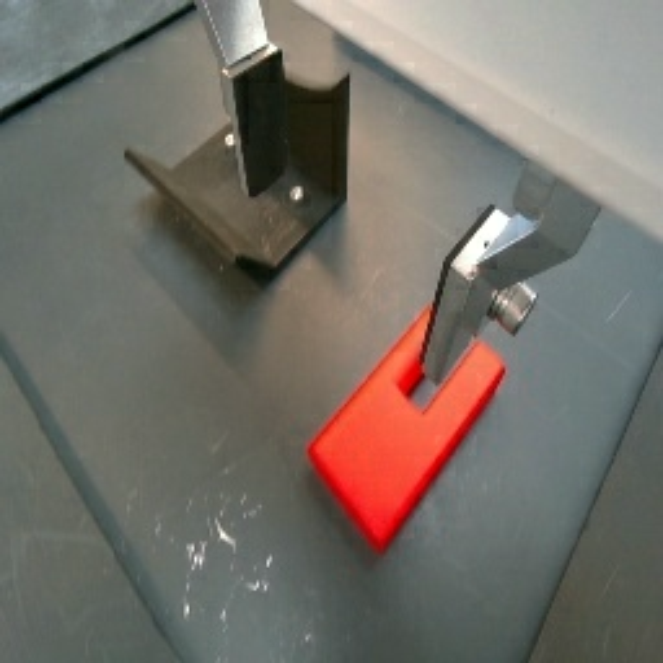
Comparing how far the surface at (345, 211) and the surface at (125, 138) are from the camera, the farther is the surface at (125, 138).
Comparing how far the surface at (275, 221) and the surface at (306, 457) are from the camera, the farther is the surface at (275, 221).
Comparing how far the surface at (340, 143) and the surface at (205, 514) are from the camera, the farther is the surface at (340, 143).
